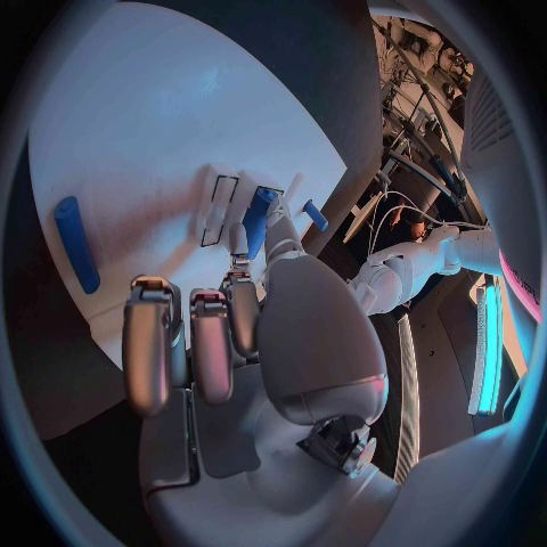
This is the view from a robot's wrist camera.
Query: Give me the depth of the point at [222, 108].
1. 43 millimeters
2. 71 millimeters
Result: 2. 71 millimeters
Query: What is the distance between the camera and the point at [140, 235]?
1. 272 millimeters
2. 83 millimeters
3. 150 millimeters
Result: 2. 83 millimeters
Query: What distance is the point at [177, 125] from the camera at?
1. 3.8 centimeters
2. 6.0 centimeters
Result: 2. 6.0 centimeters
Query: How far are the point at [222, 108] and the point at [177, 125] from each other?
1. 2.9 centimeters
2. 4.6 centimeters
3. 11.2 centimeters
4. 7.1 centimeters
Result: 1. 2.9 centimeters
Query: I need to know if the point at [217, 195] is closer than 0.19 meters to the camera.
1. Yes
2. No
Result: 1. Yes
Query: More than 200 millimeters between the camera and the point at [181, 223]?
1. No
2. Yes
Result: 1. No
